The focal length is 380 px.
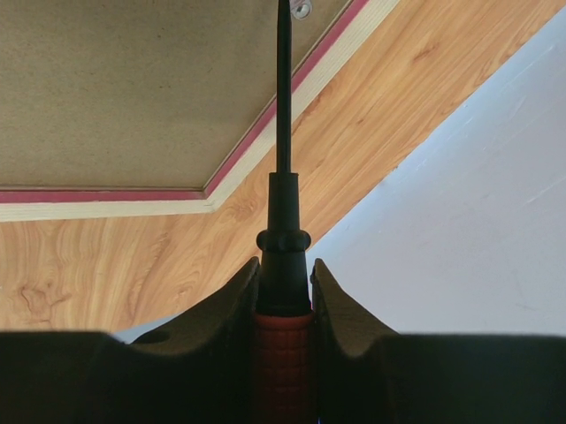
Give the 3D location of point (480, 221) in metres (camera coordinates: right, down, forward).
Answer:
(0.169, 0.008, 0.315)

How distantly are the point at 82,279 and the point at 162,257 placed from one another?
0.06m

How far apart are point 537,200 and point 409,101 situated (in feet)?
0.43

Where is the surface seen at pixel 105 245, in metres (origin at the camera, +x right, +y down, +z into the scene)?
(-0.114, 0.022, 0.252)

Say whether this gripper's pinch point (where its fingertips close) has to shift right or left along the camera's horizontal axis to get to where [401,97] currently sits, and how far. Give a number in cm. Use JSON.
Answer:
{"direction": "right", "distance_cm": 7.4}

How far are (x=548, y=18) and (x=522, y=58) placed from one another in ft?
0.13

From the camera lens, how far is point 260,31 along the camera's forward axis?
0.14 metres

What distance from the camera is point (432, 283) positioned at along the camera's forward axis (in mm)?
362

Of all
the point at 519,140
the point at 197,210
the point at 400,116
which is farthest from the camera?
the point at 519,140

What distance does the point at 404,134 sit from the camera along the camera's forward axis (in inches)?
11.35

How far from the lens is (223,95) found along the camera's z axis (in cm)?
15.8

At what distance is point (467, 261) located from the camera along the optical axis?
0.33 meters

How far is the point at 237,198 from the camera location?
270mm

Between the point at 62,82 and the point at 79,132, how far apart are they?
2.4 centimetres

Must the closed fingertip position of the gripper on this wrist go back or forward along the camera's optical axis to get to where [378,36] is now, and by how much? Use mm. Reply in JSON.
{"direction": "forward", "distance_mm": 32}

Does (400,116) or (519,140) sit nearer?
(400,116)

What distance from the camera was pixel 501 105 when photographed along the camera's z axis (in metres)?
0.29

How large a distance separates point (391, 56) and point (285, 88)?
0.10 metres

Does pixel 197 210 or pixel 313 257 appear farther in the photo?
pixel 313 257

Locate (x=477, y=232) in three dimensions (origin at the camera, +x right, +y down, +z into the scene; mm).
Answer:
(168, 18, 319)

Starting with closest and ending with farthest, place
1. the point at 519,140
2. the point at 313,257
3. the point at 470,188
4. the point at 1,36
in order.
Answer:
1. the point at 1,36
2. the point at 519,140
3. the point at 470,188
4. the point at 313,257

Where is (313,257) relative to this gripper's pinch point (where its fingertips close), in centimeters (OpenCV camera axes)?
(3.9, 4.1, 34.6)

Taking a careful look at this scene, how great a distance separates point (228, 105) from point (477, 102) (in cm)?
22.7

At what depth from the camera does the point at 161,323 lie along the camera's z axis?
0.48 metres

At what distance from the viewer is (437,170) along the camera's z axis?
340mm

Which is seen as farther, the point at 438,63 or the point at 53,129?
the point at 438,63

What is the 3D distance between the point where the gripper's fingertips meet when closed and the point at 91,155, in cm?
9.0
